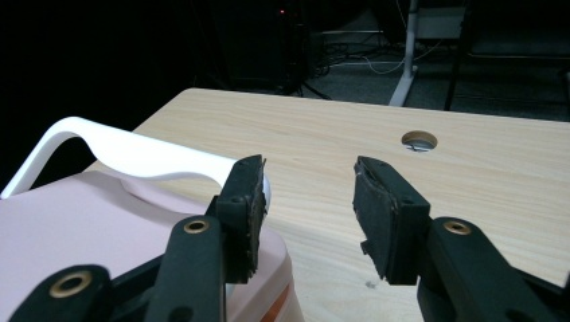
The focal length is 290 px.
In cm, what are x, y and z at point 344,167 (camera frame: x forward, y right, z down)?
(42.4, 8.7, 0.9)

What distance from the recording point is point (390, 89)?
167.0 cm

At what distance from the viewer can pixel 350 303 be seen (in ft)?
0.939

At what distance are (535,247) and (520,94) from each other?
151.2 cm

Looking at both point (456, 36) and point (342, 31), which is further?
point (342, 31)

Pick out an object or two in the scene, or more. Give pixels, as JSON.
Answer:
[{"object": "handle", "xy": [133, 152]}]

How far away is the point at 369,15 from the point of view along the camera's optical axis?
6.674 feet

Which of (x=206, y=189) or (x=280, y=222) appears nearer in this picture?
(x=280, y=222)

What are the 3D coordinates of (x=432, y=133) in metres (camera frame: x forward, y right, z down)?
(0.441, 0.224, -0.041)

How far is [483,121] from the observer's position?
439 millimetres

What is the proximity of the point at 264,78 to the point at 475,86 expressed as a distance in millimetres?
1165

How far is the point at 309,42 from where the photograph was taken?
5.808ft

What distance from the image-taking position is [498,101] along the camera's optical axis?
1.421 m

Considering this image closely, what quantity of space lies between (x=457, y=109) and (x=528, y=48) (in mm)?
483

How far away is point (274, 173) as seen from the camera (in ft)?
1.448

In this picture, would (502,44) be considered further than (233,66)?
No

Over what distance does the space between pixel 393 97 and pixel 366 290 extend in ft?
4.744

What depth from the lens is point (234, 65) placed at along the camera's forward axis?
1755 millimetres
